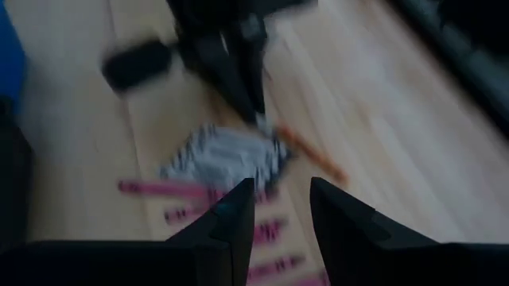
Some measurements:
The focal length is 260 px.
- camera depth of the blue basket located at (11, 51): 8.4 inches.
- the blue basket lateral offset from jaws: 8.5 inches to the left.
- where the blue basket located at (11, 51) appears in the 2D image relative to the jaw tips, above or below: Above.
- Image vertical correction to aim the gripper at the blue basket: Up.
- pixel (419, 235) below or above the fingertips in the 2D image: Below.
